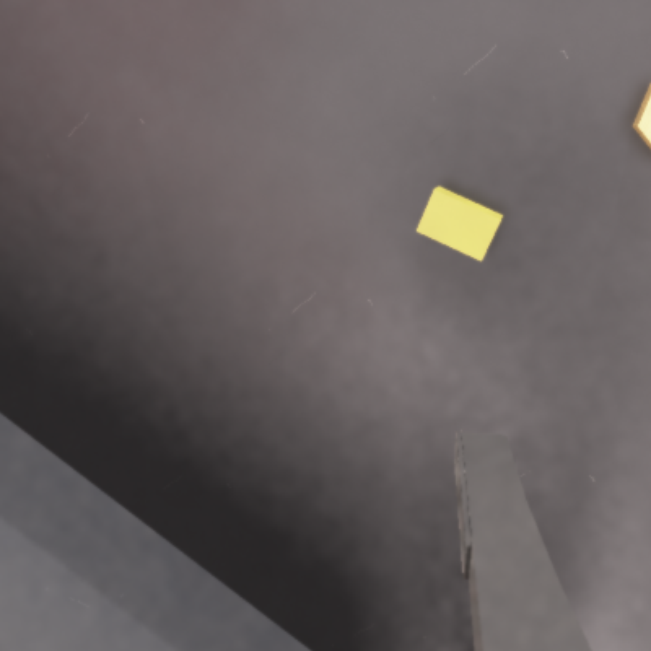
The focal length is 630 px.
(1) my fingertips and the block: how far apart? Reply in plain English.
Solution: Close to 26.1 centimetres.
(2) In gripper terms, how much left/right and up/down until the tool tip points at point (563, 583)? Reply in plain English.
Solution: Approximately 13.0 centimetres to the right and 29.8 centimetres down.
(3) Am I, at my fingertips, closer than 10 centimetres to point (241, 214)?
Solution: No
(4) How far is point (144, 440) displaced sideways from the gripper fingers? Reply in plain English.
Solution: 15.9 centimetres to the left, approximately.
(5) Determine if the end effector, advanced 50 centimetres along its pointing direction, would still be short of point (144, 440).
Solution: No
